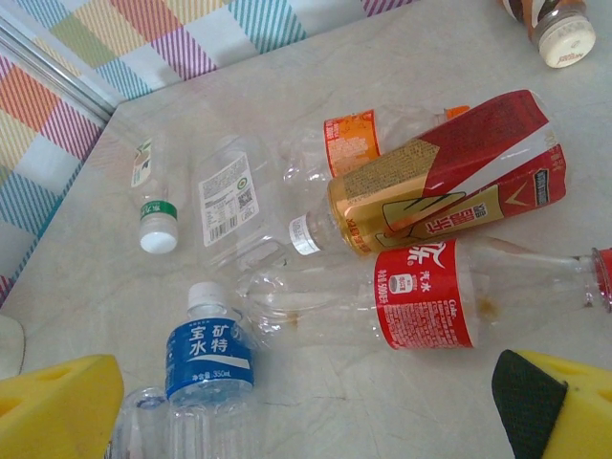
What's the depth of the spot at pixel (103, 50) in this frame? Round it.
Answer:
0.65 m
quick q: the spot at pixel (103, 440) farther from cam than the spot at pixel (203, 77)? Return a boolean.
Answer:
False
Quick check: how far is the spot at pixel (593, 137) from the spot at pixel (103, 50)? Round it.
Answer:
0.71 m
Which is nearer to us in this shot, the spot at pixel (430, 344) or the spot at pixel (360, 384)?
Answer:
The spot at pixel (430, 344)
